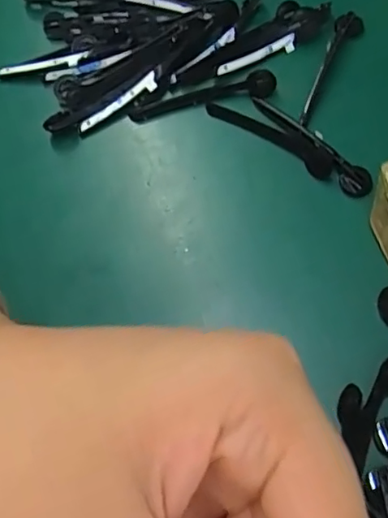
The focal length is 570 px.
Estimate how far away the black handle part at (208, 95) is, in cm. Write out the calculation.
Edges: (129, 113), (276, 83)
Physical size ~ 7.6 cm
Apparent size = sqrt((276 - 129)**2 + (113 - 83)**2) = 150 px
Distance from the camera = focal length * physical size / apparent size = 570 * 7.6 / 150 = 28.9 cm
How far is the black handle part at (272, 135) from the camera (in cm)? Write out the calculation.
Edges: (208, 104), (330, 176)
Physical size ~ 6.8 cm
Apparent size = sqrt((330 - 208)**2 + (176 - 104)**2) = 142 px
Distance from the camera = focal length * physical size / apparent size = 570 * 6.8 / 142 = 27.3 cm
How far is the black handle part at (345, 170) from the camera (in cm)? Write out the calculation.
Edges: (256, 97), (360, 197)
Physical size ~ 6.8 cm
Apparent size = sqrt((360 - 256)**2 + (197 - 97)**2) = 144 px
Distance from the camera = focal length * physical size / apparent size = 570 * 6.8 / 144 = 26.9 cm
